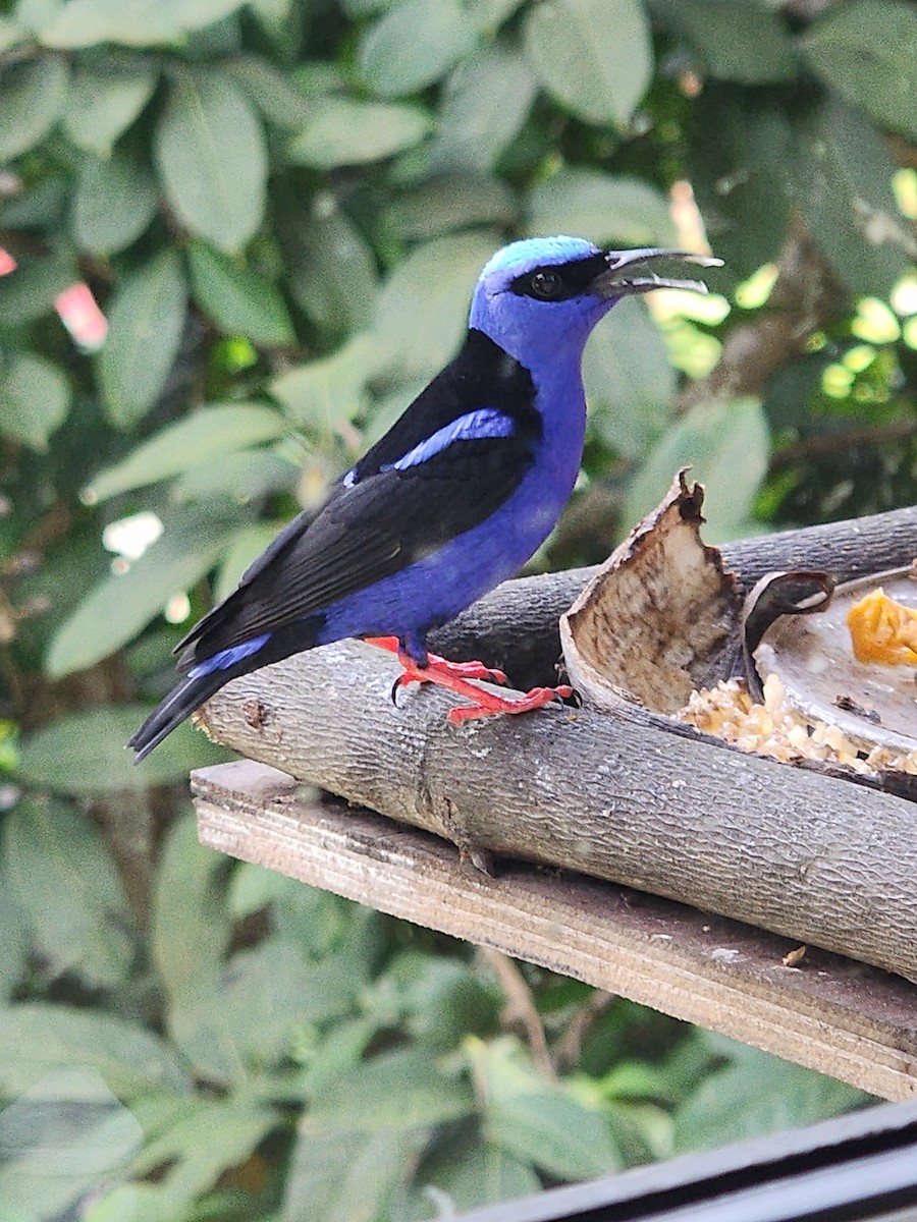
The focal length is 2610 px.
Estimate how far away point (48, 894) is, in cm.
64.8
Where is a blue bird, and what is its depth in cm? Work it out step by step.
Pixel: (436, 491)
Endpoints: (139, 760), (642, 252)
Apparent size = sqrt((642 - 139)**2 + (760 - 252)**2) = 715 px
Real size ~ 10.8 cm
Distance from the camera = focal length * real size / apparent size = 2610 * 10.8 / 715 = 39.4 cm
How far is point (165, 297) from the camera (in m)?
0.639
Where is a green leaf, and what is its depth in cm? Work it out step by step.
Pixel: (106, 756)
Endpoints: (20, 758), (221, 751)
Apparent size = sqrt((221 - 20)**2 + (758 - 751)**2) = 201 px
Real size ~ 4.9 cm
Distance from the camera = focal length * real size / apparent size = 2610 * 4.9 / 201 = 63.6 cm
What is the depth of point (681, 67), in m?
0.690
